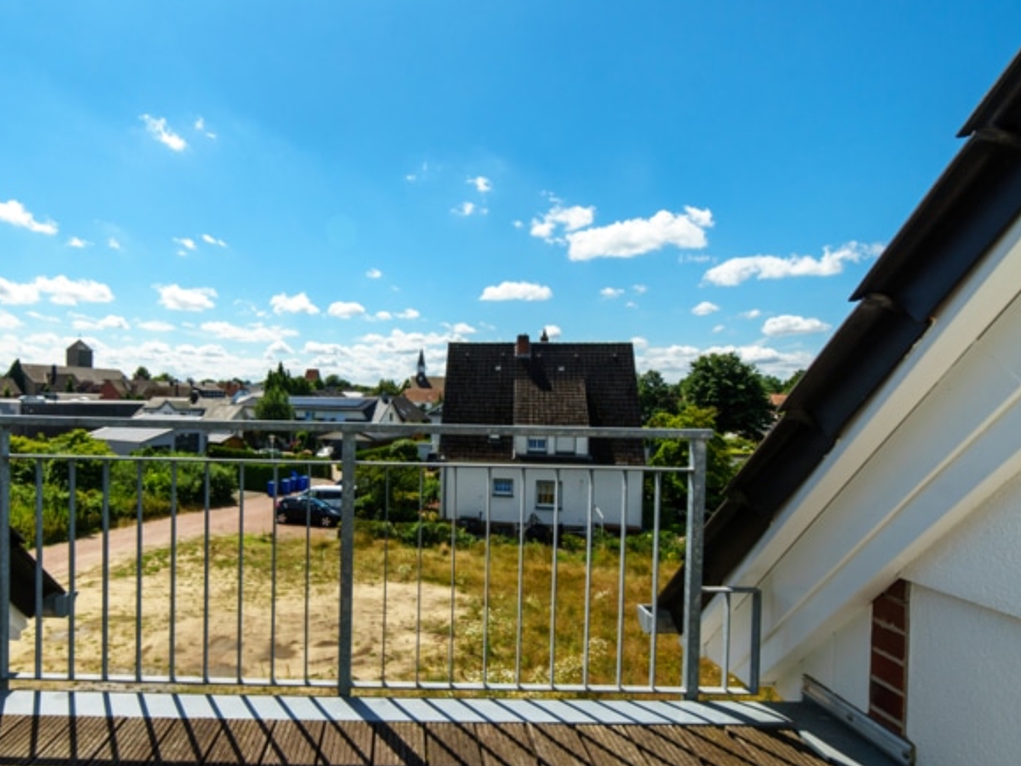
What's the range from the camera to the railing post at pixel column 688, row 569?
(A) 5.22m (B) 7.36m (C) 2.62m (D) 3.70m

C

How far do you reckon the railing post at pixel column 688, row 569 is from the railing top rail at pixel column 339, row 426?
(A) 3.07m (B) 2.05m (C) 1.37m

C

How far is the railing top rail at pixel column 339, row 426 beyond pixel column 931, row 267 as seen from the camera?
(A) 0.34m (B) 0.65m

B

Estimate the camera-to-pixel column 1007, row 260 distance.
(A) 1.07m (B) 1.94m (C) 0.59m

B

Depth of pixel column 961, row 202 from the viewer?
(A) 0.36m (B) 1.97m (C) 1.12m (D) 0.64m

B

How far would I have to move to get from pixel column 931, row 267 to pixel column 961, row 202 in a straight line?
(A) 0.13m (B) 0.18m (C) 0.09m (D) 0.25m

B

